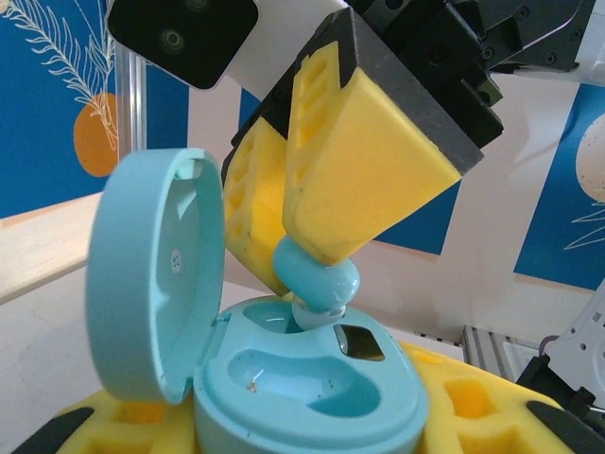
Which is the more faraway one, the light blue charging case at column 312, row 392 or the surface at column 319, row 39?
The surface at column 319, row 39
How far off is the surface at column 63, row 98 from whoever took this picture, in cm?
62.1 cm
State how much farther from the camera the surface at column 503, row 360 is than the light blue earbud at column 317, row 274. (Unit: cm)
52.5 cm
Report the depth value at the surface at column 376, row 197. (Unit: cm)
7.9 cm
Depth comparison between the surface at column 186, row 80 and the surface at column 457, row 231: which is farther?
The surface at column 457, row 231
